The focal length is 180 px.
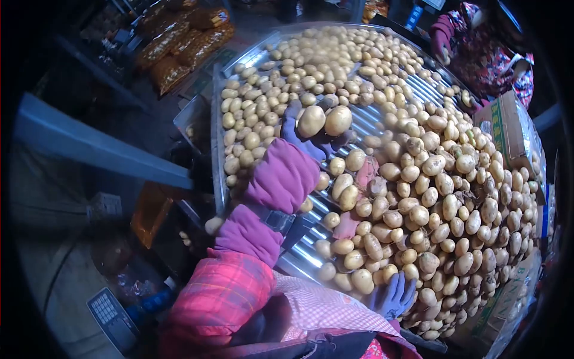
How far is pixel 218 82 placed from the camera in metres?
0.560

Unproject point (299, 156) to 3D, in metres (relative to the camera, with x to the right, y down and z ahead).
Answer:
(0.014, -0.043, 0.293)

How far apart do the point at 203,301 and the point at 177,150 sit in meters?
1.469

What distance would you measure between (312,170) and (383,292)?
325 mm

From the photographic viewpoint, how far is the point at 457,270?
245 mm

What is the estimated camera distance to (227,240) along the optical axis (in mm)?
266

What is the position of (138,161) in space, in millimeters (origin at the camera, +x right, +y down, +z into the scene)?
(-546, -78, 491)

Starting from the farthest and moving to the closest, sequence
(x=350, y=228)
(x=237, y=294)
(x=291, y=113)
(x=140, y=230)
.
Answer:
(x=140, y=230), (x=350, y=228), (x=291, y=113), (x=237, y=294)

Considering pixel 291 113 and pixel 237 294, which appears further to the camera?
pixel 291 113

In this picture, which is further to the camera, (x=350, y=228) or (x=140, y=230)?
(x=140, y=230)

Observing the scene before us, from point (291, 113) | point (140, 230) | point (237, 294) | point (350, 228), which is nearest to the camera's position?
point (237, 294)

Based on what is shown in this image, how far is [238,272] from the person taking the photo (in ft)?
0.679

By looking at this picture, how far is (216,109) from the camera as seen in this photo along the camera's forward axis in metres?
0.515

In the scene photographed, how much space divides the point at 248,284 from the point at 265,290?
36 millimetres

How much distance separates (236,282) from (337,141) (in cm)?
27.1

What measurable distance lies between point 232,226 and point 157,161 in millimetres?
530

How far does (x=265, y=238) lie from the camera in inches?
10.89

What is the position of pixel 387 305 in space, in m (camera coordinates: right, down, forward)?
(0.219, 0.275, 0.301)

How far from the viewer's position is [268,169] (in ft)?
0.953

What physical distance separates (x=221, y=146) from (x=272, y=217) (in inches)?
12.11

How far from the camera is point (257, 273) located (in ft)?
0.763

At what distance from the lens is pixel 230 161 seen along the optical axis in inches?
18.77

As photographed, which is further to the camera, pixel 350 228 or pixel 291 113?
pixel 350 228
